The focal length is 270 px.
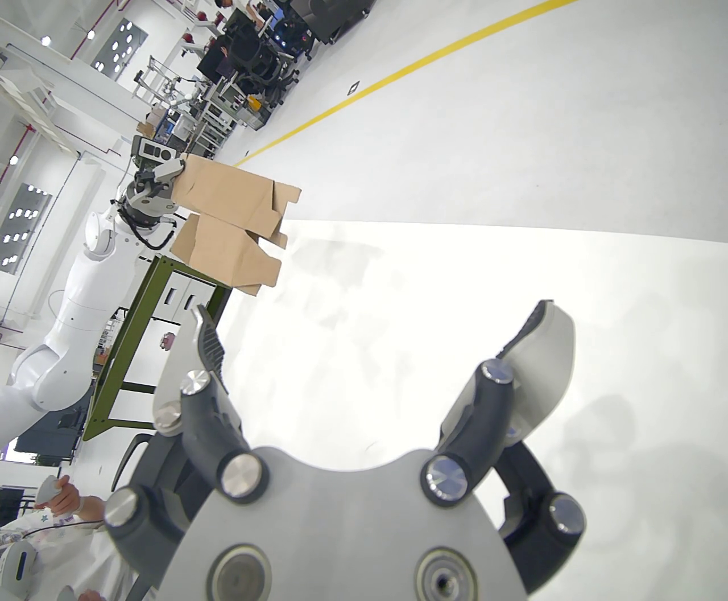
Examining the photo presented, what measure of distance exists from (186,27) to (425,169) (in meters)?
6.299

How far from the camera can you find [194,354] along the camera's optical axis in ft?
0.301

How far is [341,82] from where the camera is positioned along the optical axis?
255.4cm

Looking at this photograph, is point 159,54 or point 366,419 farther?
point 159,54

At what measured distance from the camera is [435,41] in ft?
5.527

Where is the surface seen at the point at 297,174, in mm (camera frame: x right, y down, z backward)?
(-529, -1049, -2498)

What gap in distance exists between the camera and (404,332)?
34.6cm

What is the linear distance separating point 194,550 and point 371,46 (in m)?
3.255

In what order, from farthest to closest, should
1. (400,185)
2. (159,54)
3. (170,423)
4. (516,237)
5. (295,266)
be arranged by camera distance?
(159,54)
(400,185)
(295,266)
(516,237)
(170,423)

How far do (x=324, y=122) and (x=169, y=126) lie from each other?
3860 millimetres

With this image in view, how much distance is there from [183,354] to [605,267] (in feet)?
1.003

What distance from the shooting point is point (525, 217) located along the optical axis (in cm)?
90.6

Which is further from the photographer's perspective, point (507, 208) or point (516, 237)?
point (507, 208)

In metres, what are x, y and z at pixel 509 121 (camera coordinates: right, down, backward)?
(0.654, -0.695, -1.079)

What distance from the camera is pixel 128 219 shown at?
1.446ft

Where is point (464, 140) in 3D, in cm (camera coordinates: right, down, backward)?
(51.6, -67.9, -121.8)

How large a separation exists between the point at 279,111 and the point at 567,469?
188.09 inches

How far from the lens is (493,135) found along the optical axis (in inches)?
43.89

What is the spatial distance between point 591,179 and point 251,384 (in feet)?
3.707

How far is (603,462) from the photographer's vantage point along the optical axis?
17.9 cm

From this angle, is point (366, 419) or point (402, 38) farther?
point (402, 38)

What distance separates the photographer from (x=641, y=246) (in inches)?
7.97

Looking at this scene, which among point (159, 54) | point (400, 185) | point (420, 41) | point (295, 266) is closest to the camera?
point (295, 266)
